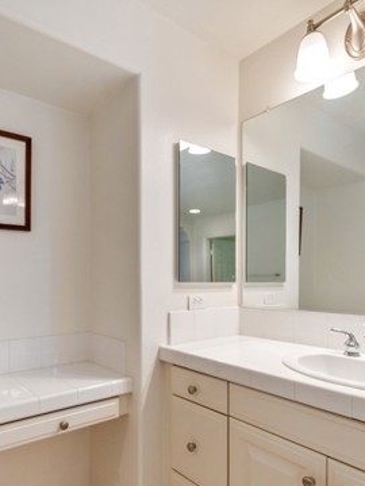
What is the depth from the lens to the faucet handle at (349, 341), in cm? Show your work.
Edges: (330, 328), (359, 355)
True size across the line of sight ≈ 15.3 cm
Size in pixels = √((359 - 330)² + (355 - 328)²) = 40 px
Focal length ≈ 340 px
Distance = focal length × true size / size in pixels = 340 × 15.3 / 40 = 130.1 cm
